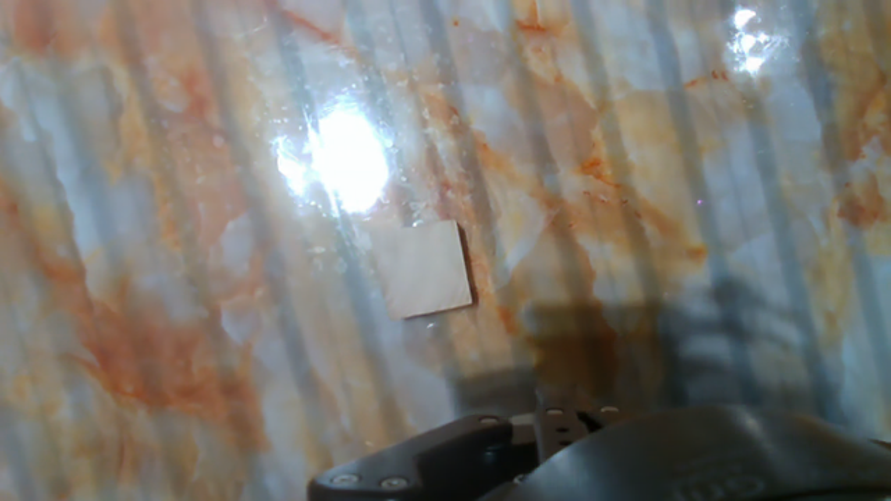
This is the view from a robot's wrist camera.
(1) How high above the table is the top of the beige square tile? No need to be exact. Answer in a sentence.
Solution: It reaches 51mm.
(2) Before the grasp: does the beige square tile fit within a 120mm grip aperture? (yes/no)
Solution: yes
